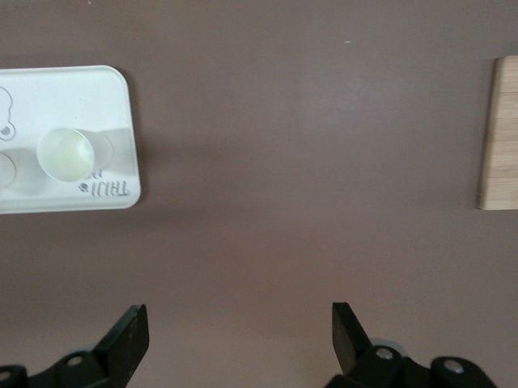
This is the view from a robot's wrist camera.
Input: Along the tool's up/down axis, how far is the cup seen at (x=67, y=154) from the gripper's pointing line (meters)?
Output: Up by 0.085 metres.
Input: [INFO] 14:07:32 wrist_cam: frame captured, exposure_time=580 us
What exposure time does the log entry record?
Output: 580 us
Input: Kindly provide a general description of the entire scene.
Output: The view looks down on a plain brown surface with a white, rounded-corner tray at the left, on which a pale cup stands beside another partly visible round white item. A piece of light-coloured wood is partly visible at the right edge. Two black gripper fingers extend into view along the bottom.
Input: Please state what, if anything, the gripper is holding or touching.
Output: The gripper does not appear to be holding or touching anything.
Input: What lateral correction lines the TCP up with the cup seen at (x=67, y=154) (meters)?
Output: Left by 0.272 metres.
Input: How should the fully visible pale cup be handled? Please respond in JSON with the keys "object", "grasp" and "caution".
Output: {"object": "pale cup", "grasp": "Close the fingers gently around the sides of the cup and lift it straight up.", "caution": "Keep it upright in case it contains anything, and avoid striking the neighbouring item."}
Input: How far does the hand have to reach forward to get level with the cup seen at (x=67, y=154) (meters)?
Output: 0.310 metres.
